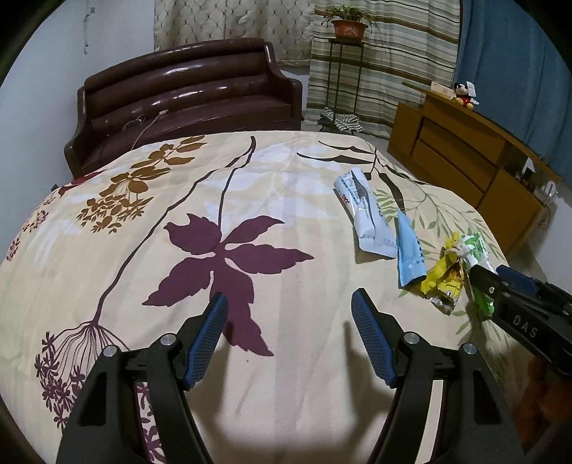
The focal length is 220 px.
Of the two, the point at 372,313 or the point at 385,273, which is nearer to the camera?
the point at 372,313

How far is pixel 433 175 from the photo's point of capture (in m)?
1.261

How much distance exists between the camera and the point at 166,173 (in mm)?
253

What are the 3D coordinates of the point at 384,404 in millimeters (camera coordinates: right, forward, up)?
(57, 95, -100)

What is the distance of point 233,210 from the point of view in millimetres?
203

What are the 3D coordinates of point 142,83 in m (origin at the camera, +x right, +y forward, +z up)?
(-1.250, 1.186, 1.339)

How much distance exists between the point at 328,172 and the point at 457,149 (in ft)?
4.281

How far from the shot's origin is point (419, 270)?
0.144 metres

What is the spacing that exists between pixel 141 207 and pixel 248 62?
2.102 m

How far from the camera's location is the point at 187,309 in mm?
134

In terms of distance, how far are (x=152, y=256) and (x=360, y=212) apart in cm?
18.5

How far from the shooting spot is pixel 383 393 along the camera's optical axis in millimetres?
100

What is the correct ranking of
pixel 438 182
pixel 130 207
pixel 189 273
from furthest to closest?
pixel 438 182, pixel 130 207, pixel 189 273

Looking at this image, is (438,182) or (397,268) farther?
(438,182)

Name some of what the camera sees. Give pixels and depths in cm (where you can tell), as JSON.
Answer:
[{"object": "dark brown sofa", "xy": [186, 96], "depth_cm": 140.0}, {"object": "wooden cabinet", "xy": [464, 160], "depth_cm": 94.6}, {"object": "plush toy", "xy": [464, 95]}, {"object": "potted plant", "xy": [348, 26]}]

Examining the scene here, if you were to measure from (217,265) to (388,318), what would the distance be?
4.88 inches

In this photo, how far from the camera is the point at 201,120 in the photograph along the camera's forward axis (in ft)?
4.120

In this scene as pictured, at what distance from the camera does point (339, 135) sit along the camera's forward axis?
39.8 cm
